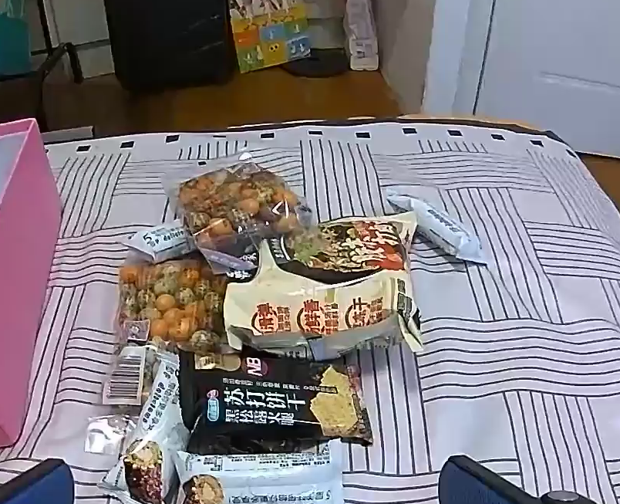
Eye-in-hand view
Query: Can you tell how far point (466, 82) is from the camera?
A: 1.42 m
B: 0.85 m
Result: A
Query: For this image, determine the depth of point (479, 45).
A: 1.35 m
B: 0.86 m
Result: A
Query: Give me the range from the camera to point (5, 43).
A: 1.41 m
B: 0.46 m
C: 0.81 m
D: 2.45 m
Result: A
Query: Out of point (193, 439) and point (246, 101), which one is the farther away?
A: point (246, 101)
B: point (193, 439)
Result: A
